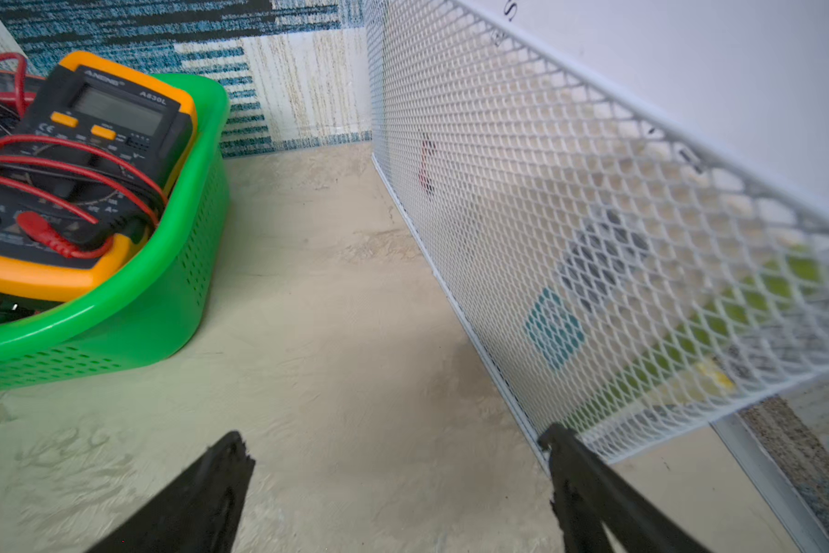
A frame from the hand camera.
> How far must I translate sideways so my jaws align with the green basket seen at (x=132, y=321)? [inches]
Just about 6.0in left.
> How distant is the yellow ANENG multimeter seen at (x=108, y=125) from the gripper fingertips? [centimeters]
Around 23.3cm to the yellow ANENG multimeter seen at (x=108, y=125).
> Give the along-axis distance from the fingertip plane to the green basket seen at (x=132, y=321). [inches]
Approx. 3.3in.
